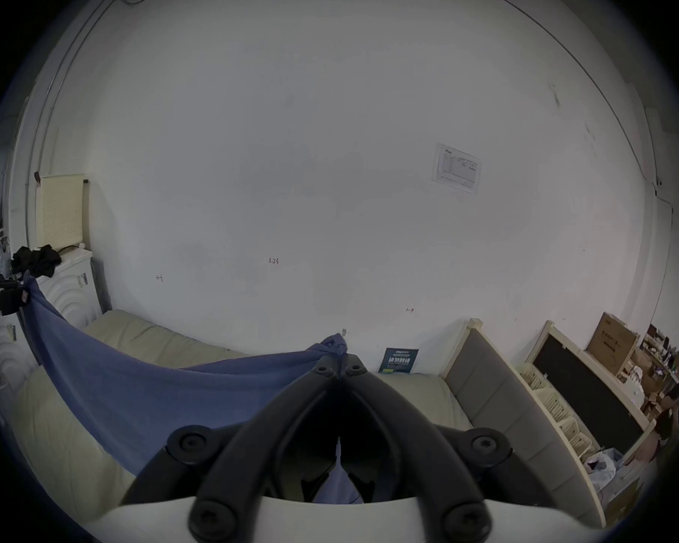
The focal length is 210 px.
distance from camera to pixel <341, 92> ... 64.5 cm
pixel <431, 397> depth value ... 81.9 cm
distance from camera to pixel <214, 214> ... 78.1 cm
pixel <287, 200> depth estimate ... 77.6 cm
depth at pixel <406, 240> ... 83.1 cm
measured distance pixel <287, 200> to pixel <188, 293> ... 67.6 cm
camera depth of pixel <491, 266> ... 86.1 cm
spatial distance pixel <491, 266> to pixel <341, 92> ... 101.6 cm
